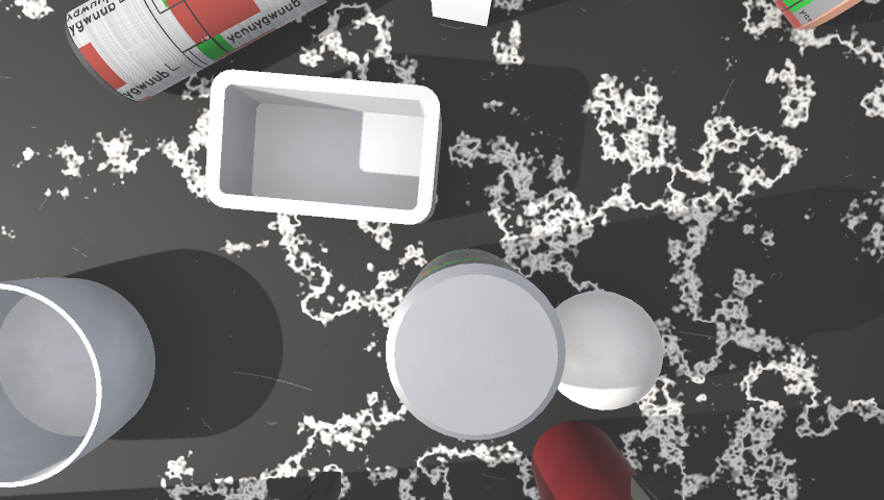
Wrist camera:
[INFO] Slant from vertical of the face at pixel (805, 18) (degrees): 6 deg
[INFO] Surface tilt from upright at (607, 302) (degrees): 25 deg
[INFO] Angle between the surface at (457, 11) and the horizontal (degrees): 90 deg
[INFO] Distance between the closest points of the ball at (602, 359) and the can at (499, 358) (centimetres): 0.6 cm
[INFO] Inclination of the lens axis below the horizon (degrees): 86 deg
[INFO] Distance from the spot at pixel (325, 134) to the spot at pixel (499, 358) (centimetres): 17.7 cm
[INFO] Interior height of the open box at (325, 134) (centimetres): 4.0 cm
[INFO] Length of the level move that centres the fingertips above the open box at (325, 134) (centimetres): 12.5 cm
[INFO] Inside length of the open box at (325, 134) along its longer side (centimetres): 10.5 cm
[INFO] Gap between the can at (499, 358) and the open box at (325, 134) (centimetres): 2.3 cm
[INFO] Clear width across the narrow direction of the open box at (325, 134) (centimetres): 5.7 cm
